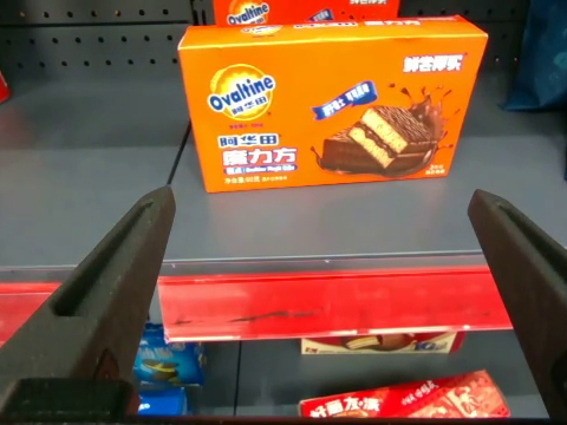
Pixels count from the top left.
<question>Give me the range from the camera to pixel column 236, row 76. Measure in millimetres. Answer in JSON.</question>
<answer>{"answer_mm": 226}</answer>
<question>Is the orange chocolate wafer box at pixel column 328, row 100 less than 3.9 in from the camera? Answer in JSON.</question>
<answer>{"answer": false}</answer>
